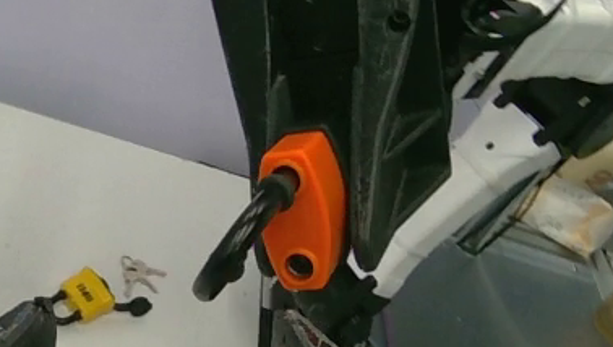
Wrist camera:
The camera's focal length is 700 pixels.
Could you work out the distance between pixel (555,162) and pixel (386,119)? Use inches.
16.7 in

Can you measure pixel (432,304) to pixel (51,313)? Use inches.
18.7 in

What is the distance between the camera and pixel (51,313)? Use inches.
25.4 in

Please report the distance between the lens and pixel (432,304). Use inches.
35.4 in

